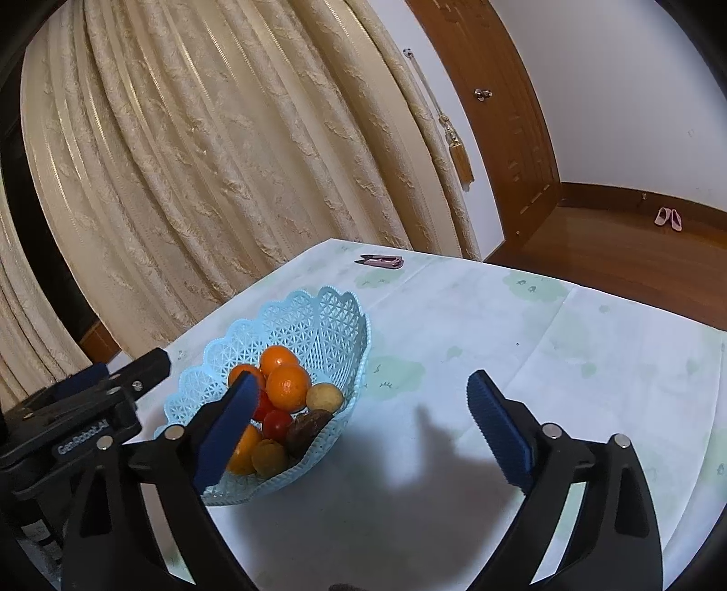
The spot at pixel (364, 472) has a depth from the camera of 5.8 inches.
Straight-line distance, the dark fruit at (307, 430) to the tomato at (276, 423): 1.4 inches.
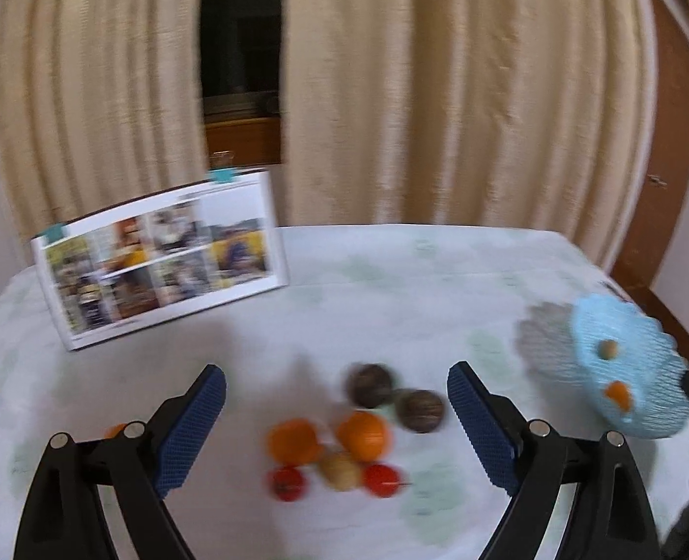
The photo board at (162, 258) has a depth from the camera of 11.2 inches.
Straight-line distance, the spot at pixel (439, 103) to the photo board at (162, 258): 22.5 inches.
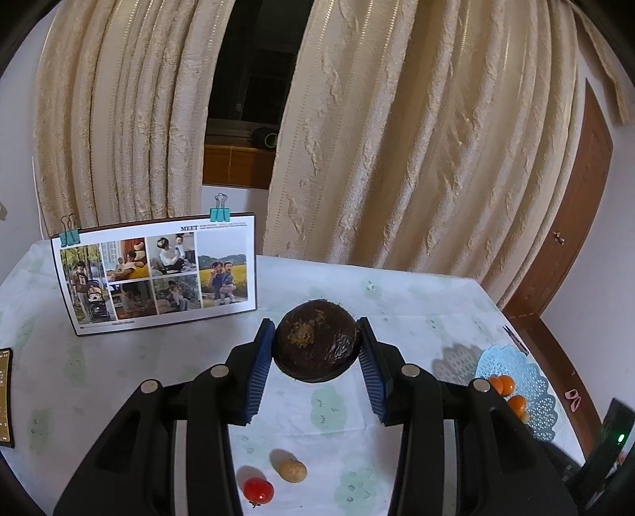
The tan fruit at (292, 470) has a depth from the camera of 6.4 inches.
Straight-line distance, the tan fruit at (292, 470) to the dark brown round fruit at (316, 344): 6.7 inches.
